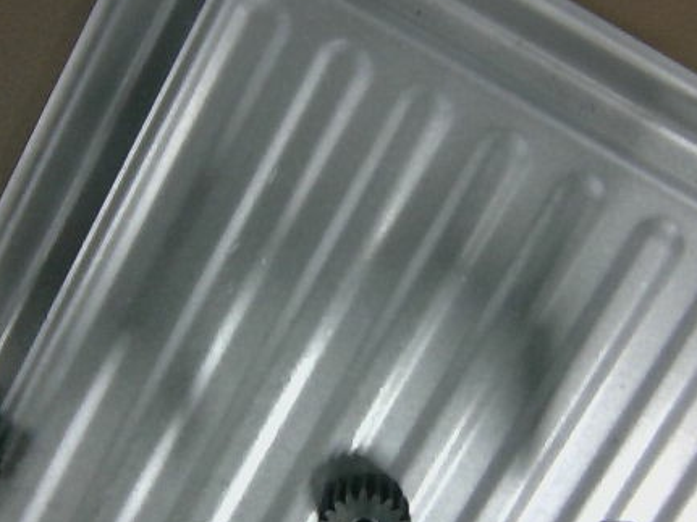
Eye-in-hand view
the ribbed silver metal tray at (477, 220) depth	6.7 inches
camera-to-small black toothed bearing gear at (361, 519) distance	6.7 inches
